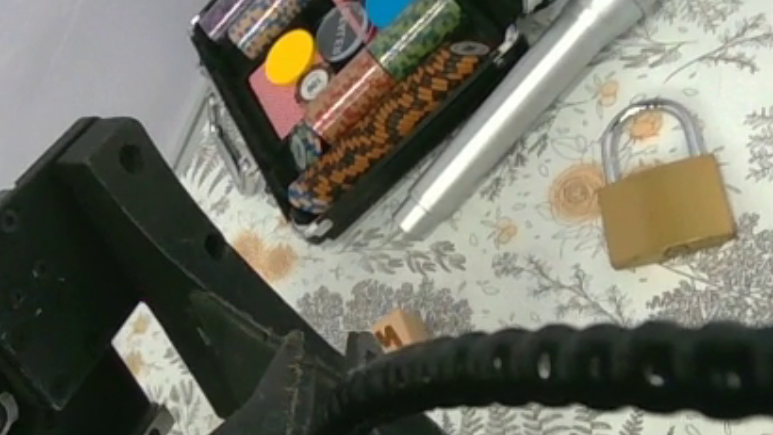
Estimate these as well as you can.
To grasp the brass padlock at pixel (664, 204), the gripper must open about 2.6 inches.
